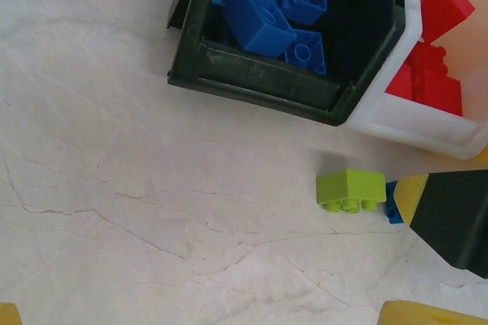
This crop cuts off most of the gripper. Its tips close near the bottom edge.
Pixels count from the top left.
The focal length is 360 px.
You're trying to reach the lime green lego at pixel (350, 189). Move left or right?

right

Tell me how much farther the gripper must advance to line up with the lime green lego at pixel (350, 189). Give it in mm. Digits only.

132

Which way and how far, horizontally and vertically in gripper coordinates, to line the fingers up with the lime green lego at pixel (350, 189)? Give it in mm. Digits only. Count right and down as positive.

97, 27

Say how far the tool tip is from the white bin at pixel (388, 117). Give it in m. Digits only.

0.203

